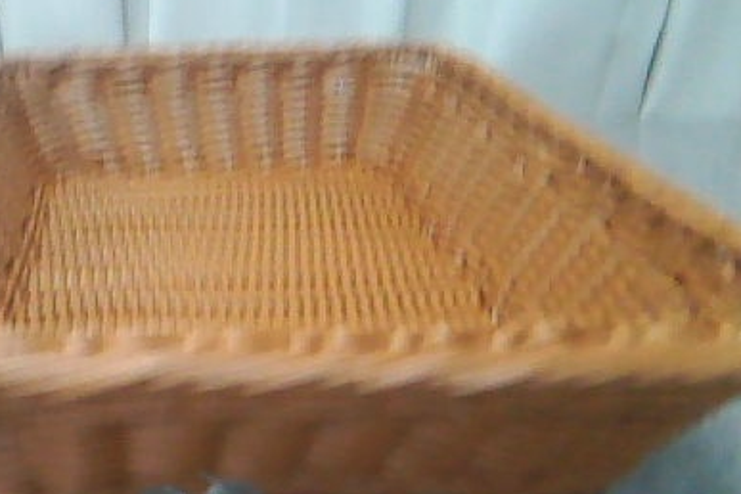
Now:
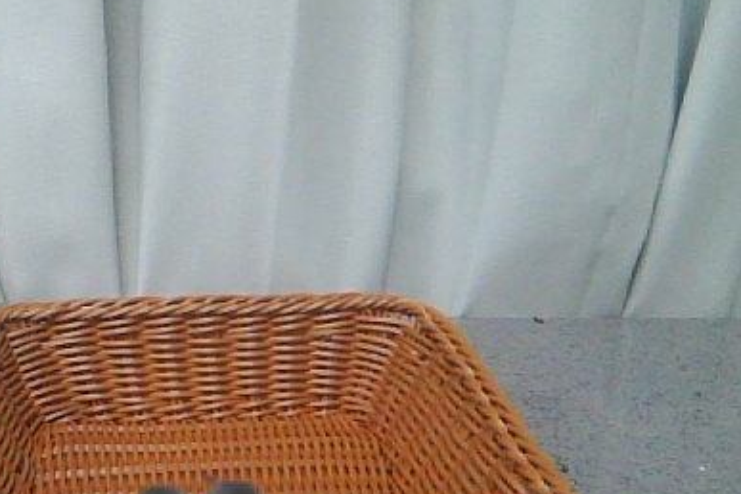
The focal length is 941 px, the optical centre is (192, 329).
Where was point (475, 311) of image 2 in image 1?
hidden
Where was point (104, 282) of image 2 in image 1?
hidden
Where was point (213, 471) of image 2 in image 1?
[227, 198]
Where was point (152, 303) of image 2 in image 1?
[162, 51]
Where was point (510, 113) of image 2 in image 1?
out of view
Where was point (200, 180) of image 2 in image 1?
out of view
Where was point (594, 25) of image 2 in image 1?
out of view
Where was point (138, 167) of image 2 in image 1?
out of view
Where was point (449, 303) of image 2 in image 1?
hidden
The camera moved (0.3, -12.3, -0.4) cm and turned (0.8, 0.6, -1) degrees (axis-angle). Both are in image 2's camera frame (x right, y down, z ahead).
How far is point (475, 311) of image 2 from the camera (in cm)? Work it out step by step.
In image 1: hidden, so can't triangulate
Depth ≈ 64.9 cm
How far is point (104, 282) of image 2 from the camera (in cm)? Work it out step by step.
In image 1: hidden, so can't triangulate
Depth ≈ 64.1 cm
